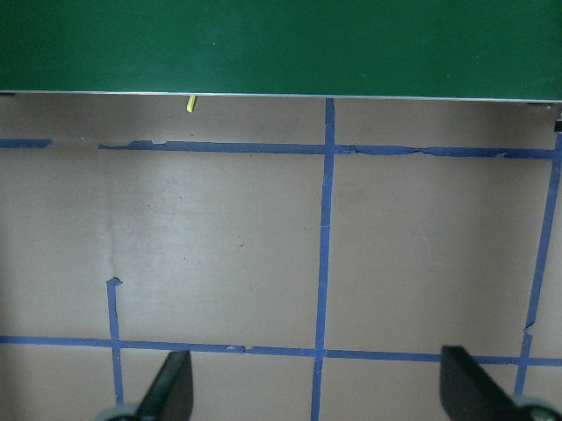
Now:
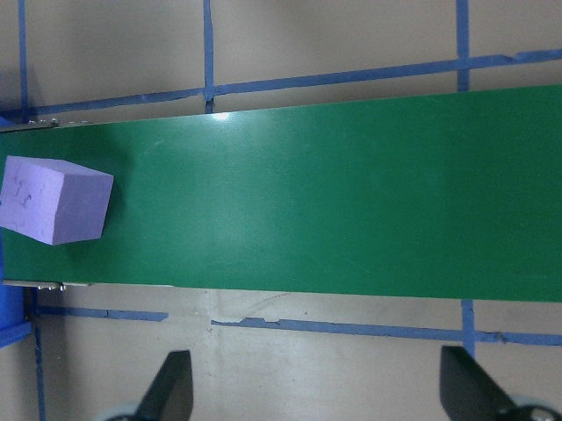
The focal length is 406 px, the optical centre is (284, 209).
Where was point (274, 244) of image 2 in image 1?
[157, 45]
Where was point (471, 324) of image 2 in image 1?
[332, 139]
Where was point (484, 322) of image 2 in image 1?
[342, 137]
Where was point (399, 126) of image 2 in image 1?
out of view
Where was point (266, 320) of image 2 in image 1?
[153, 142]
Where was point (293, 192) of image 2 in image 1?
out of view
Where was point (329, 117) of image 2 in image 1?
out of view
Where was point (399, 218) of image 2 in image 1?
[271, 21]
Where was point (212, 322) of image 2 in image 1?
[99, 146]
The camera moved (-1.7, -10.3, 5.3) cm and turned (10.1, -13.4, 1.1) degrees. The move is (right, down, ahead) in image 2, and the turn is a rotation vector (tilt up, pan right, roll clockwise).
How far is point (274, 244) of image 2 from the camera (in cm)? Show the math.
Same point in image 1: (157, 45)
Lens distortion: small
Corrected for the turn = (157, 45) rotated by (-10.1, 13.4, -1.1) degrees = (258, 130)
Disparity in y = 130 - 244 = -114 px
Pixels from centre = 130 - 209 = -79 px
Depth = (focal length * move down - pixels from centre * move ahead) / disparity = (406 * (-10.3) - (-79) * 5.3) / (-114) = (-4181.8 - (-418.7)) / (-114) = -3763.1 / (-114) = 33.0 cm
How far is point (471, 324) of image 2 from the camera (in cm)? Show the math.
Same point in image 1: (332, 139)
Lens distortion: small
Corrected for the turn = (332, 139) rotated by (-10.1, 13.4, -1.1) degrees = (431, 208)
Disparity in y = 208 - 324 = -116 px
Pixels from centre = 208 - 209 = -1 px
Depth = (focal length * move down - pixels from centre * move ahead) / disparity = (406 * (-10.3) - (-1) * 5.3) / (-116) = (-4181.8 - (-5.3)) / (-116) = -4176.5 / (-116) = 36.0 cm
